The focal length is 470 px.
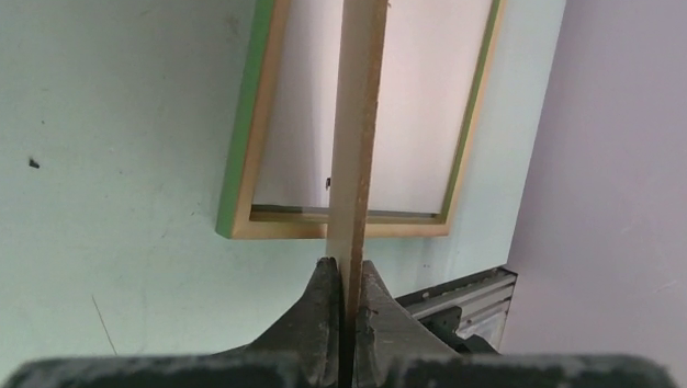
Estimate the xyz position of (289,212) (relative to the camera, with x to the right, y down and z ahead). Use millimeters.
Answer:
(-48, 16, 421)

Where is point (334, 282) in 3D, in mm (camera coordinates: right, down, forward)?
(-2, 22, 117)

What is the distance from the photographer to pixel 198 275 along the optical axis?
37.2cm

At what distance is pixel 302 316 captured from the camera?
0.310ft

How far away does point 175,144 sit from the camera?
1.098 ft

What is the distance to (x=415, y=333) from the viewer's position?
0.085m

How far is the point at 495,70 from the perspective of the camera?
640 millimetres

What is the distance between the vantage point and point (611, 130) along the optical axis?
763mm

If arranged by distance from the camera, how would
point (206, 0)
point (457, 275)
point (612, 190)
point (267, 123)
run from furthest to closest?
point (612, 190), point (457, 275), point (267, 123), point (206, 0)

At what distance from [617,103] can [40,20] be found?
788 mm

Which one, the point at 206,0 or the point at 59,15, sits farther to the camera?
the point at 206,0

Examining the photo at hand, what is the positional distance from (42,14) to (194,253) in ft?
0.600

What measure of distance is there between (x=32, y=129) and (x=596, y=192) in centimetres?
79.3

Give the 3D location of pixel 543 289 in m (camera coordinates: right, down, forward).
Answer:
(0.370, 0.177, 0.848)

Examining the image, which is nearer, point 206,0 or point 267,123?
point 206,0

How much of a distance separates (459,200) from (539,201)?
279mm

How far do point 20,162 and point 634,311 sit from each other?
842mm

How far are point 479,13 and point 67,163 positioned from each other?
47.8 centimetres

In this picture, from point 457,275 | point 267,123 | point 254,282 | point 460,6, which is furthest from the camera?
point 457,275

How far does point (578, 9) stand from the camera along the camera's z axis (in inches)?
31.20

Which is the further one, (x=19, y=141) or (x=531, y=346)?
(x=531, y=346)

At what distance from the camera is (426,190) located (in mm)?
577

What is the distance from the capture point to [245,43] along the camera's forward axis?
1.173ft
